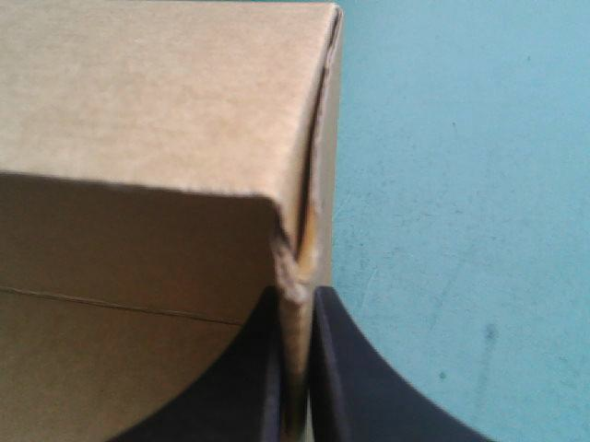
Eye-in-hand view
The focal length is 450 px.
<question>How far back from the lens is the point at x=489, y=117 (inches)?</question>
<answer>about 12.9 inches</answer>
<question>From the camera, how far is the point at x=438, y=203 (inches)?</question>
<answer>about 11.8 inches</answer>
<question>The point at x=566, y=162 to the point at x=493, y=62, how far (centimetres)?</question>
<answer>about 9.6 centimetres</answer>
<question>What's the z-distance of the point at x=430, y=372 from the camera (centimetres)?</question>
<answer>about 25.3 centimetres</answer>
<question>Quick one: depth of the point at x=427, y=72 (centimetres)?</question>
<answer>about 35.0 centimetres</answer>
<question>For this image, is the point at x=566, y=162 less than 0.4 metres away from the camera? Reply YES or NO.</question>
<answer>YES</answer>
